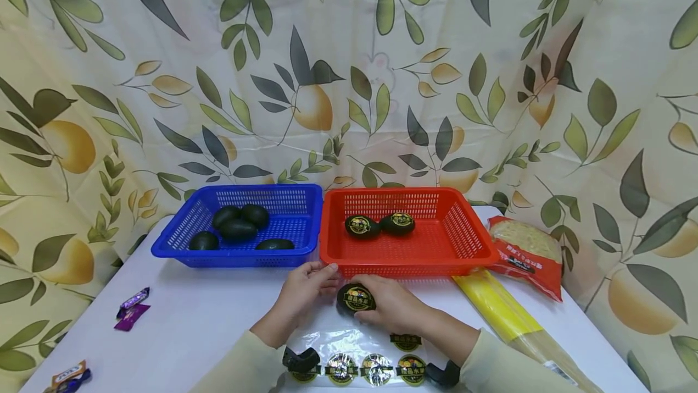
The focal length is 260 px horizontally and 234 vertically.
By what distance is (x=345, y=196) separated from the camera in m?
0.70

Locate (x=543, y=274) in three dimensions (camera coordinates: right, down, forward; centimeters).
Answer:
(37.7, 16.9, 52.8)

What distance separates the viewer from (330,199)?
667 millimetres

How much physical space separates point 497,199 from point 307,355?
2.331 feet

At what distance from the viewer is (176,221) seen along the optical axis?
601 millimetres

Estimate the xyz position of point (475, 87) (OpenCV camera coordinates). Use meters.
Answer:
(0.275, -0.263, 0.585)

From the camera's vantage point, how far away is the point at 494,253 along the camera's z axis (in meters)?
0.52

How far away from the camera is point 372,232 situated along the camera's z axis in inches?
26.26

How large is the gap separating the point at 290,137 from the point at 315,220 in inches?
9.09

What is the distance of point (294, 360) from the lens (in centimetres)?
38.3

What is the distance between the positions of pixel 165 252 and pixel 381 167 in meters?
0.55

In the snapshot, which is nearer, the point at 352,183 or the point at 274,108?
the point at 274,108

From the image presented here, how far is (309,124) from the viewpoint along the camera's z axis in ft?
2.00

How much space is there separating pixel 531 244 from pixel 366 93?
0.52 m

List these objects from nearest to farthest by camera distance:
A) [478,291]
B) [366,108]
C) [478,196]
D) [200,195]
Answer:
[478,291] → [366,108] → [200,195] → [478,196]

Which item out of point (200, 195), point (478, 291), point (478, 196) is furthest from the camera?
point (478, 196)

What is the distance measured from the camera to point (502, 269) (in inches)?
22.60

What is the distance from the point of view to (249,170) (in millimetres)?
697

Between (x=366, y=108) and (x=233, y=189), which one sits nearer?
(x=366, y=108)

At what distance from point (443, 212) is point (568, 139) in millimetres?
305

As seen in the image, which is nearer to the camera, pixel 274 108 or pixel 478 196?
pixel 274 108

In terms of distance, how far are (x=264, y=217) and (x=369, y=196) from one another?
292 mm

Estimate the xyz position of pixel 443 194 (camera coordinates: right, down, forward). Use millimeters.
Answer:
(245, -5, 695)
